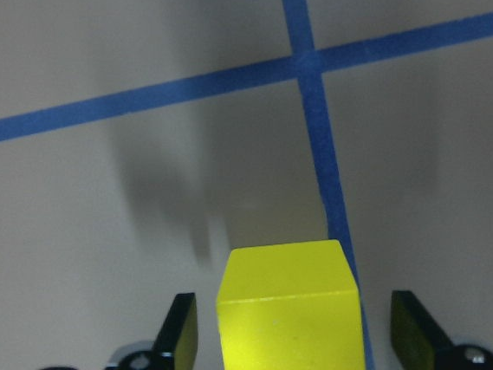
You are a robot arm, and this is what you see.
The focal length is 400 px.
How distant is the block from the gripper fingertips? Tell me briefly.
That's about 2.5 cm.

